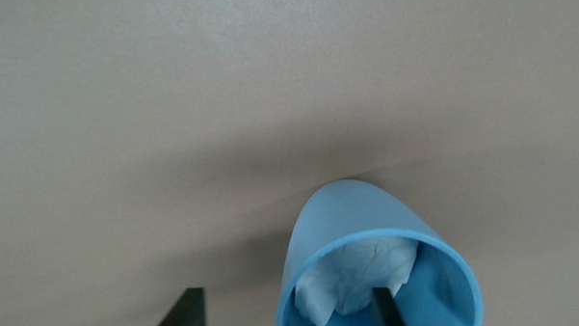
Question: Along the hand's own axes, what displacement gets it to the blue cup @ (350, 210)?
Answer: right 2.8 cm, then up 4.0 cm, then forward 0.6 cm

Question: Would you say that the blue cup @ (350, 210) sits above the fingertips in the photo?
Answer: yes

